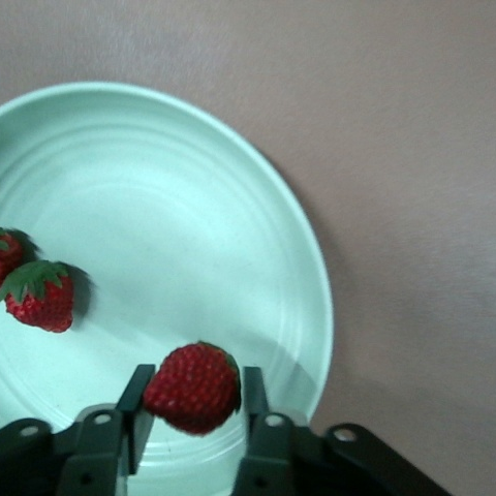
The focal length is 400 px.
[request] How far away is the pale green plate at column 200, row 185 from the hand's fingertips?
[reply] Estimated at 9.3 centimetres.
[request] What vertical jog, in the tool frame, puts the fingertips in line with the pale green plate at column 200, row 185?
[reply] Go 9.0 centimetres up.
